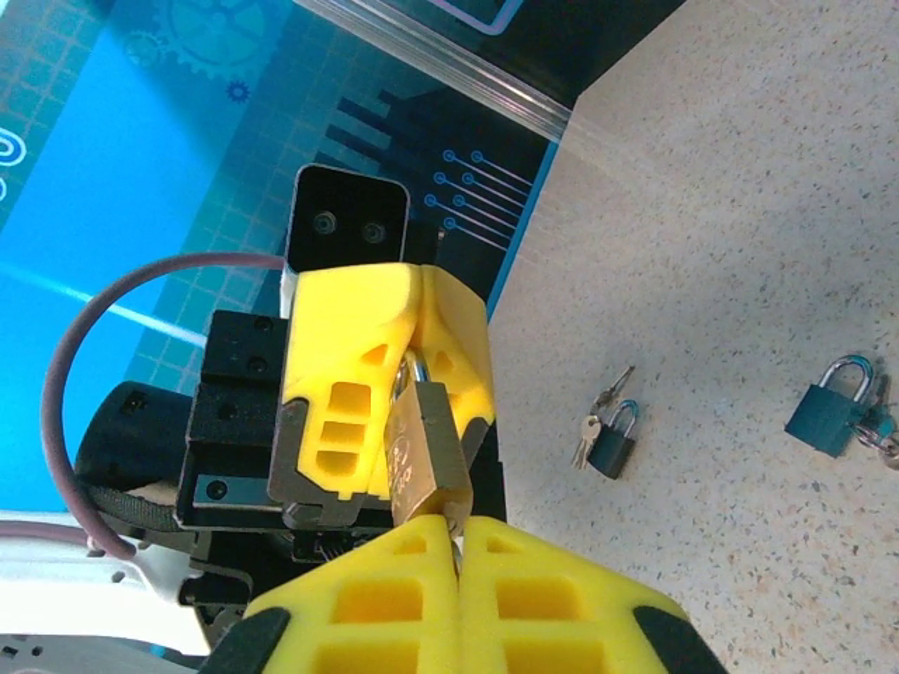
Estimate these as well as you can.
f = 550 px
### If the robot turns its camera a little to the right, does the padlock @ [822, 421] move toward the middle of the view?
(A) no (B) yes
(B) yes

### The key @ [592, 424] is not as close as the brass lock to which side edge of the photo, right or left?
(A) left (B) right
(A) left

### If you nudge a selection box from the brass lock to the key @ [592, 424] on this image using arrow keys, do you press left or right?
(A) right (B) left
(A) right

### Lowering the maximum range of a depth filter until one of the padlock or the key @ [592, 424] is dropped, which goes first?
(A) the key (B) the padlock
(A) the key

### To grab the padlock, should the gripper move toward the right or left side of the image?
(A) left (B) right
(B) right

